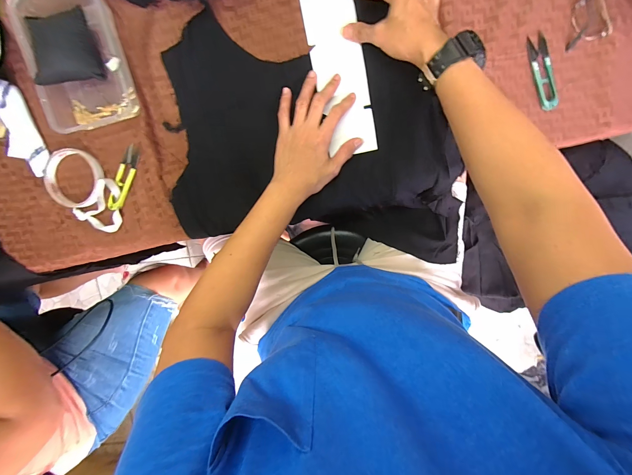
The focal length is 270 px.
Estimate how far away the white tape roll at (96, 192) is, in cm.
39.6
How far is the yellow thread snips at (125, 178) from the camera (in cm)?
39.5
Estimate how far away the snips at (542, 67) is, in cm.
36.7
